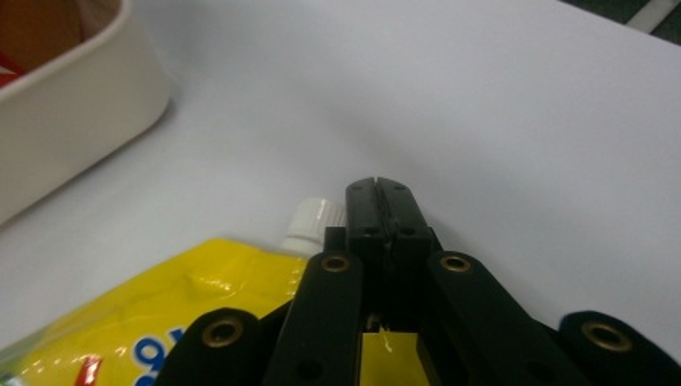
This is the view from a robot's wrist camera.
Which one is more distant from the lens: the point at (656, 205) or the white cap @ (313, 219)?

point at (656, 205)

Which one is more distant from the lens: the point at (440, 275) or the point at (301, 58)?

point at (301, 58)

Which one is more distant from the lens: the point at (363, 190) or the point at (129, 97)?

point at (129, 97)

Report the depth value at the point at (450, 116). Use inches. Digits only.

6.1

